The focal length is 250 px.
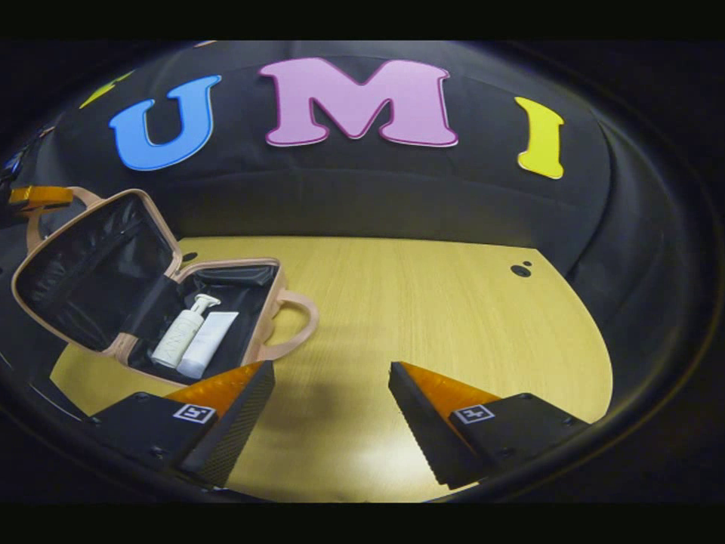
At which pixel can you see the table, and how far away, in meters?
[431,317], 0.396 meters

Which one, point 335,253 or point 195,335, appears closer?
point 195,335

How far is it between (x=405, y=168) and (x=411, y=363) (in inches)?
15.98

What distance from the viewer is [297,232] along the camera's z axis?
1.959ft

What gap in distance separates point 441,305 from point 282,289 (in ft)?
0.938

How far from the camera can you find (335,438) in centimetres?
22.3

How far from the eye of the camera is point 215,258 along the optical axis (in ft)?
1.787

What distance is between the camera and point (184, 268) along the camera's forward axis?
1.308 feet

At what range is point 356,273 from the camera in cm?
49.8

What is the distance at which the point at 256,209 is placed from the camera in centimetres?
52.9

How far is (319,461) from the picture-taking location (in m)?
0.194

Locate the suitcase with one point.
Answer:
[145, 303]

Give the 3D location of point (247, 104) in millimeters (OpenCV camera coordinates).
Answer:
(-203, -374, 318)

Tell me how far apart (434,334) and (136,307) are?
53.0 centimetres

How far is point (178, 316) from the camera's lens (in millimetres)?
331

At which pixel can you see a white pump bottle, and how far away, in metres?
(180, 340), 0.301 metres

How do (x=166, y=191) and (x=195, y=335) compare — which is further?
(x=166, y=191)

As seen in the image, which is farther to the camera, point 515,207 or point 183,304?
point 515,207

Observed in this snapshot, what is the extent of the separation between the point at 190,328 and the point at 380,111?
1.828 ft

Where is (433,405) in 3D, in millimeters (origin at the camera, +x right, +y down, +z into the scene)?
(35, 68, 91)
